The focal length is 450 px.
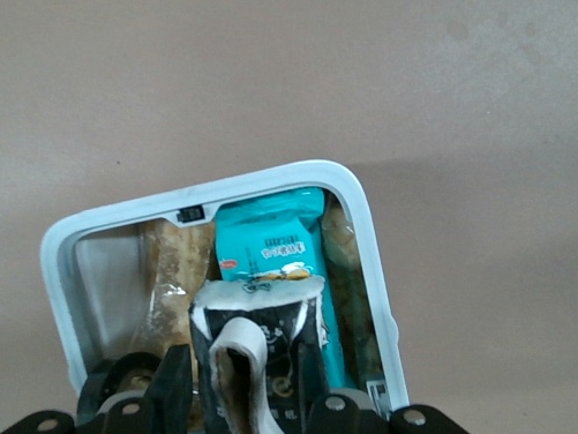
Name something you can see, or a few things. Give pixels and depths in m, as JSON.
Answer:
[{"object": "crumpled black wrapper", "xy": [259, 329], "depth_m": 0.163}, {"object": "teal snack packet", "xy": [276, 244], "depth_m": 0.197}]

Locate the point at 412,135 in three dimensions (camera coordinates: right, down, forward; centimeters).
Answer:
(7.9, -5.2, 28.8)

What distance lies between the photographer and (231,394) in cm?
15.6

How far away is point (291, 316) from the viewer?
163mm

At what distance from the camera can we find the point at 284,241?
0.196 m

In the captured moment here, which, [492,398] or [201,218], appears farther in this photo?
[492,398]

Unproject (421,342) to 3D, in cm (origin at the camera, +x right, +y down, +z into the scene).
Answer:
(8.8, 8.4, 30.4)

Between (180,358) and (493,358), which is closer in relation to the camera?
(180,358)

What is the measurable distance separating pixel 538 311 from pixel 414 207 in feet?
0.338

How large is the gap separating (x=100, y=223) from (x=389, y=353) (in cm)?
13.5

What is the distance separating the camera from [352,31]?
28.5cm

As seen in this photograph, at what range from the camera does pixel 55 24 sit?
0.306 m

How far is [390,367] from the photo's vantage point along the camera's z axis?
0.605 ft

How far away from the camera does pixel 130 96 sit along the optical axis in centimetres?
30.6

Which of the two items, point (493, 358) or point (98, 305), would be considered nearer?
point (98, 305)

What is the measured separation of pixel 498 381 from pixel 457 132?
16.6 centimetres

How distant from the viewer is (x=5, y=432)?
0.104 m

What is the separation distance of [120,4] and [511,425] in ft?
1.278
